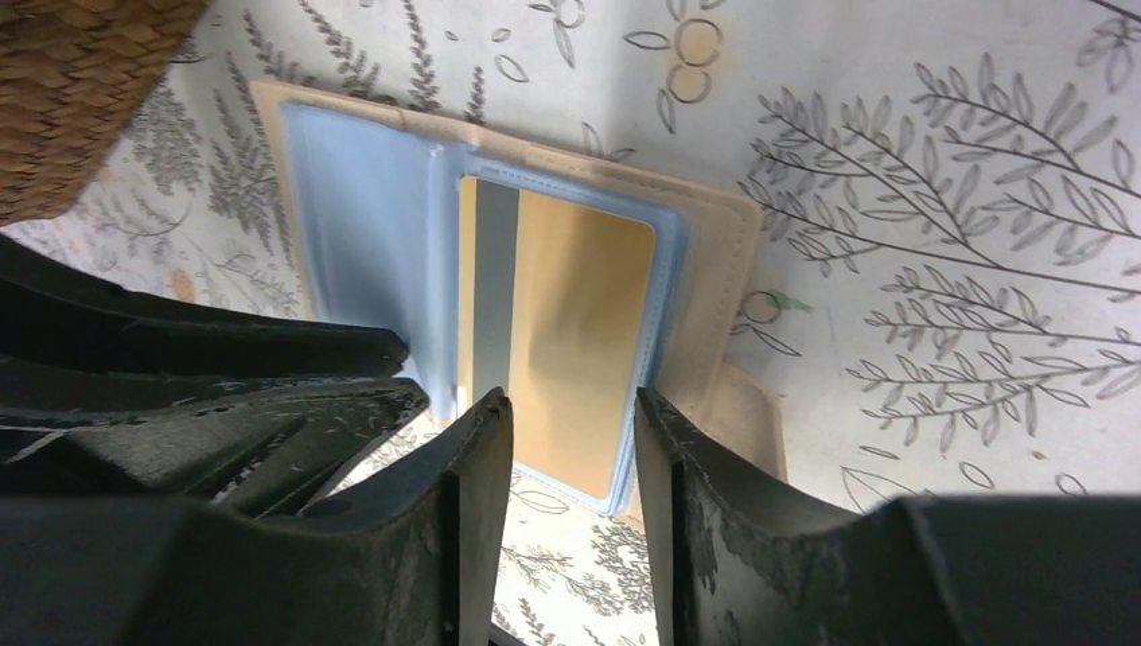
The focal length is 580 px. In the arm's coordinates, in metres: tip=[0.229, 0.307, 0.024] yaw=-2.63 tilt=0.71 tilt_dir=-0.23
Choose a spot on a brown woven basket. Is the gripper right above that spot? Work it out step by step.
Brown woven basket: pixel (85, 47)
Where the gripper would land: (597, 381)
Gap right in the picture ≈ -0.168 m
Gap up in the picture ≈ 0.086 m
Picture right, in the arm's axes = (cos(yaw), sin(yaw)) = (cos(-2.63), sin(-2.63)) = (-0.872, -0.490)
Picture up, in the arm's axes = (-sin(yaw), cos(yaw)) = (0.490, -0.872)
Move = gap right · picture right + gap up · picture up = -0.168 · (-0.872, -0.490) + 0.086 · (0.490, -0.872) = (0.189, 0.007) m
Goal = tip + move = (0.229, 0.307) + (0.189, 0.007) = (0.418, 0.314) m
Length of the move = √(0.189² + 0.007²) = 0.189 m
Lined up (within 0.02 m)? 0.189 ≥ 0.02, so no
